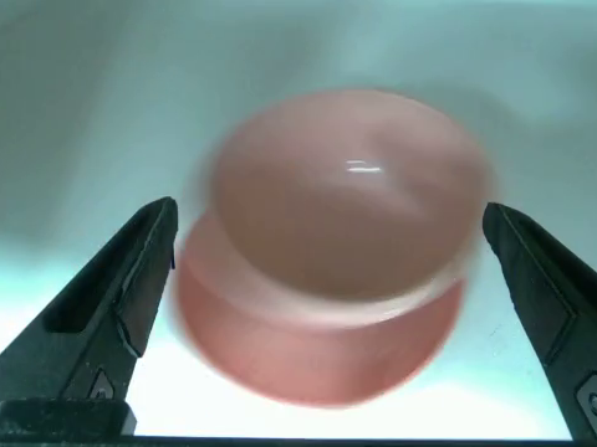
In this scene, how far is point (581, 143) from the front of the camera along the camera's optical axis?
1.051 feet

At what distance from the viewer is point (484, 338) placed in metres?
0.229

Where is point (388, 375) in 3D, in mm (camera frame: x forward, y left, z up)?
(220, -49, -83)

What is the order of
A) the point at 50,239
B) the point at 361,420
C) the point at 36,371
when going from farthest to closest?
1. the point at 50,239
2. the point at 361,420
3. the point at 36,371

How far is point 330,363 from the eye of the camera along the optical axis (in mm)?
227

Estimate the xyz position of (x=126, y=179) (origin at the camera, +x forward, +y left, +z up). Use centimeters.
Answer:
(32.0, 13.4, 3.4)

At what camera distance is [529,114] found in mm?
341

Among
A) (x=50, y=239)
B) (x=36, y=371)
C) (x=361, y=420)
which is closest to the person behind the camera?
(x=36, y=371)

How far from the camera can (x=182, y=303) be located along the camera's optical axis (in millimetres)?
250

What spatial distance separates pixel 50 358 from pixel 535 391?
22.7 centimetres

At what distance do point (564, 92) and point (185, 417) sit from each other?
39.0cm

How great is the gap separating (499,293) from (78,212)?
294mm

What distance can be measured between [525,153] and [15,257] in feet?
1.260

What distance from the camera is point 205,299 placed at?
25.2 cm

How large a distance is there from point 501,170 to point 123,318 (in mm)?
301

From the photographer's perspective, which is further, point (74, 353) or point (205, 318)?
point (205, 318)

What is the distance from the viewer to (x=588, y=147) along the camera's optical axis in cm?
31.7

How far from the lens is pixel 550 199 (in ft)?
0.956

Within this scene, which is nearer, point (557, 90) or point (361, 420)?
point (361, 420)

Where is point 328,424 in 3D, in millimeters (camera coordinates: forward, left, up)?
(207, -16, -103)

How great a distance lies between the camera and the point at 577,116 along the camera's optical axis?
0.337m

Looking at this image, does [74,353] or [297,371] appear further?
[297,371]

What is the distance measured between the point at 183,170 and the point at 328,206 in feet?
0.394
